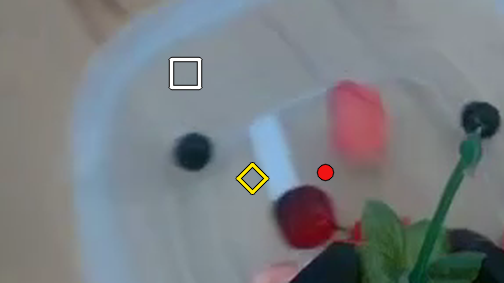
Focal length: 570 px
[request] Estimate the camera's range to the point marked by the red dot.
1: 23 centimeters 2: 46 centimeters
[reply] 1
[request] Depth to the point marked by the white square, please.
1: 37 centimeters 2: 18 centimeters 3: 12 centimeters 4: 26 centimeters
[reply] 4
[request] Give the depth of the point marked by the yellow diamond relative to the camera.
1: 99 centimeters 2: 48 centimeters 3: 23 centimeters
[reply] 3
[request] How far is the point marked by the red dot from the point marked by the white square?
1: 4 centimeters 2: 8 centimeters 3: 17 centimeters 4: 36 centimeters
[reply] 2
